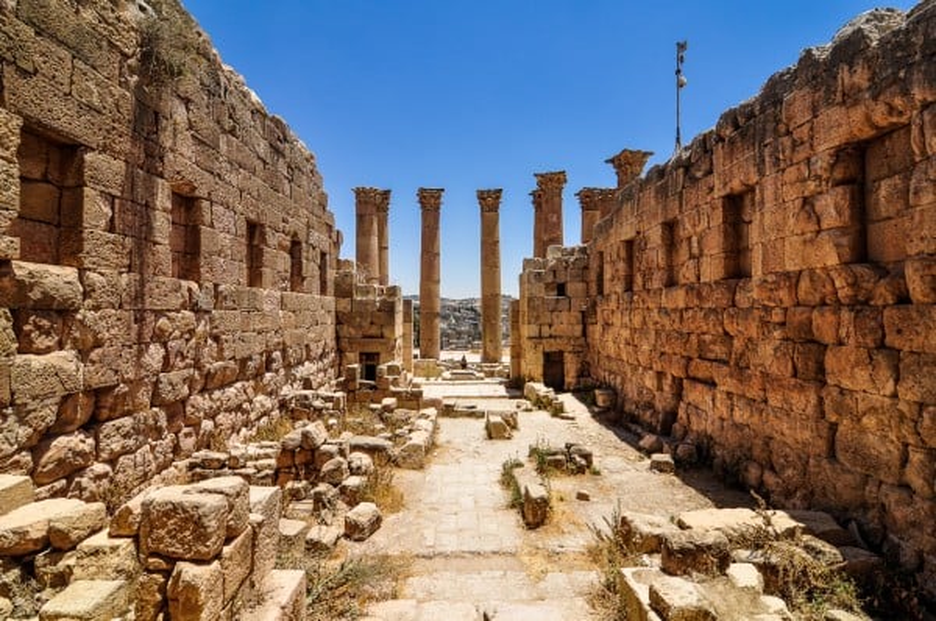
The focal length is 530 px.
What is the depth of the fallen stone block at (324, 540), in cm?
508.6
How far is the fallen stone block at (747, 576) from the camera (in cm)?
377.1
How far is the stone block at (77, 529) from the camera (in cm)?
324.2
